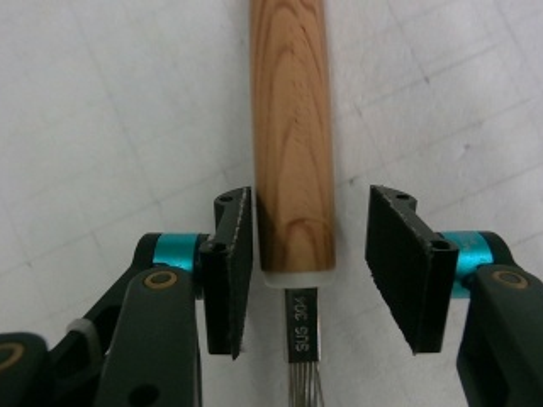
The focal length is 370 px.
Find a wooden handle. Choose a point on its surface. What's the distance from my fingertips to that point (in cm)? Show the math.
Where the fingertips would meet: pixel (301, 224), depth ≈ 11.2 cm
Wooden handle: pixel (289, 60), depth ≈ 10.3 cm
Forward = object depth - fingertip depth = 10.3 - 11.2 = -0.9 cm
Right of the fingertips ≈ -0.4 cm
Down from the fingertips ≈ -4.7 cm
Distance = √(forward² + right² + down²) = √((-0.9)² + (-0.4)² + (-4.7)²) = 4.8 cm
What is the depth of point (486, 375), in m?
0.063
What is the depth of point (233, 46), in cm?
11.5
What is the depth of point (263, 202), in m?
0.091
